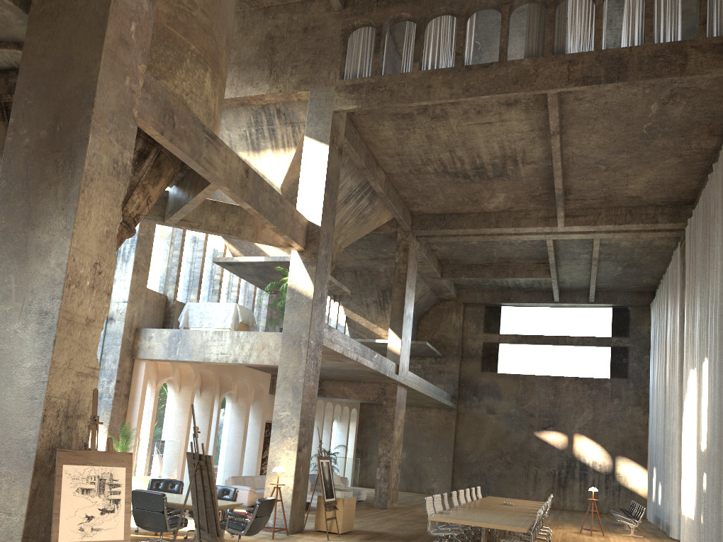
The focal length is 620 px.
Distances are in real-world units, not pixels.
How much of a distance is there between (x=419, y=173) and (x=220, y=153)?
335 inches

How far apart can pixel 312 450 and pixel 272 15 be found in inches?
602

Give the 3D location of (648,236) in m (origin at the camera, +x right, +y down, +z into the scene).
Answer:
(8.60, -1.02, 18.99)

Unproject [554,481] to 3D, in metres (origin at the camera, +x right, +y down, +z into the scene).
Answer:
(8.17, 8.84, 25.38)

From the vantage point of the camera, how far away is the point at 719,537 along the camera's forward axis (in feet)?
37.0

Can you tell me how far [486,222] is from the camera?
19.7 meters

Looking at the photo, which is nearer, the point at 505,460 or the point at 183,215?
the point at 183,215

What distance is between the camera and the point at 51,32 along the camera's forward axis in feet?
22.5

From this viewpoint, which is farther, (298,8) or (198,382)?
(198,382)

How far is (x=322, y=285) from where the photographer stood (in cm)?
1313

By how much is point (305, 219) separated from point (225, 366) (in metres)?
6.26

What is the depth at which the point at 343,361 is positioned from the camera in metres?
15.4

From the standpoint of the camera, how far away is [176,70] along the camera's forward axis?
368 inches

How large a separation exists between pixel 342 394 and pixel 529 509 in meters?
7.75

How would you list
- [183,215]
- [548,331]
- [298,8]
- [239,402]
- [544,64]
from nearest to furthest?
[183,215], [544,64], [298,8], [239,402], [548,331]

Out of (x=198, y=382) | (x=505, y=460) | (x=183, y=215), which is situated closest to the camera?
(x=183, y=215)

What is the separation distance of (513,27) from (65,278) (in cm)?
1578

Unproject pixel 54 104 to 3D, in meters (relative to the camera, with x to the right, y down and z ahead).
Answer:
(-3.10, -1.66, 6.56)

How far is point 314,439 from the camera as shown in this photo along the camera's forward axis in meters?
23.7

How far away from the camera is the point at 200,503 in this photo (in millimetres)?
7231

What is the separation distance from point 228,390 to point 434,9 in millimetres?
11017

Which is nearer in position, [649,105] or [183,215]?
[183,215]

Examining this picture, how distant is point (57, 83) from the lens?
6.63 m
